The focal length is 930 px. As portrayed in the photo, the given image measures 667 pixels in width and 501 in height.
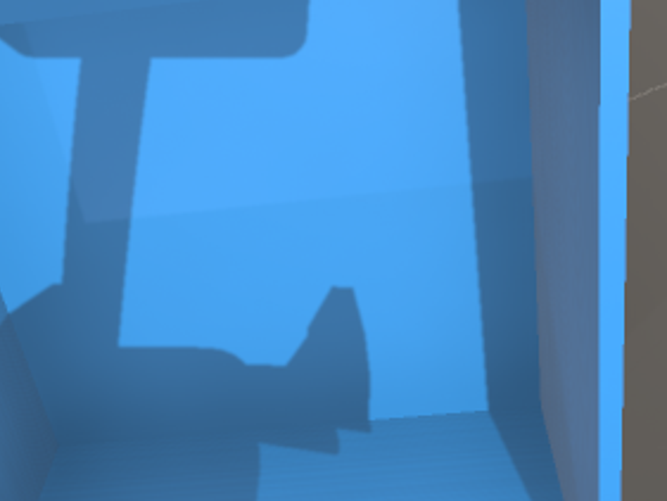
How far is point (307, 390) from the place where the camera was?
0.284m

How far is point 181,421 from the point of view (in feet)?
0.958

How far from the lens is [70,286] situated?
0.263m

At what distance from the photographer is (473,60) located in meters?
0.222
